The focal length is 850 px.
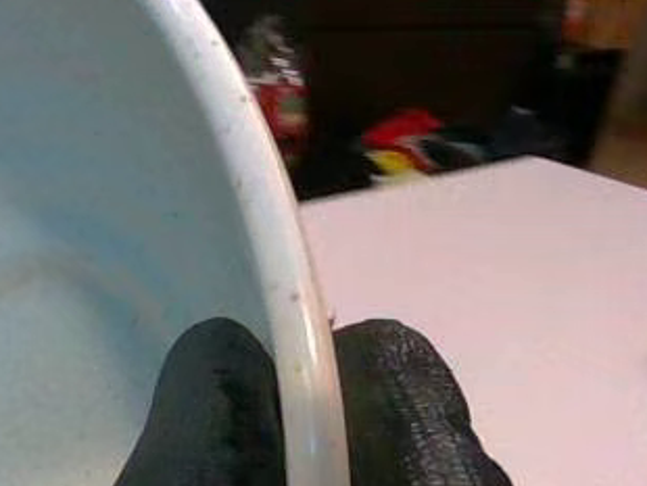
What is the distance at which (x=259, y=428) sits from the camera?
6.7 centimetres

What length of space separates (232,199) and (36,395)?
0.07 meters

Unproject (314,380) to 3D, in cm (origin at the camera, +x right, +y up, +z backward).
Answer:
(-0.1, -1.1, -6.9)

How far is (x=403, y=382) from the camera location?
0.07 m

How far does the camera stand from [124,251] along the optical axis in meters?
0.12

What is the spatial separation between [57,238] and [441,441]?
0.08 metres

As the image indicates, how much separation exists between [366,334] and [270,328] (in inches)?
0.41

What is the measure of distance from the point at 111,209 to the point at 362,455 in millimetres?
61

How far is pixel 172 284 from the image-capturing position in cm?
10.8

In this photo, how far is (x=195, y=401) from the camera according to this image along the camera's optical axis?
0.07 meters

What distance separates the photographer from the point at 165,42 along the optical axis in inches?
2.98

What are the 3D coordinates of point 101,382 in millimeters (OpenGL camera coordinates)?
(-33, -20, -120)

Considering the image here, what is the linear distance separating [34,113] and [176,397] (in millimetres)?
64

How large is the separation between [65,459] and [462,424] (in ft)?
0.25

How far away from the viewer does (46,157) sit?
119mm

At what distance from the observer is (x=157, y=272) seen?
0.362 ft

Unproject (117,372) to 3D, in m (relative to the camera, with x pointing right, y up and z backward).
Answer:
(-0.030, -0.019, -0.119)

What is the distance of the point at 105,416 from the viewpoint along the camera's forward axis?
4.70 inches
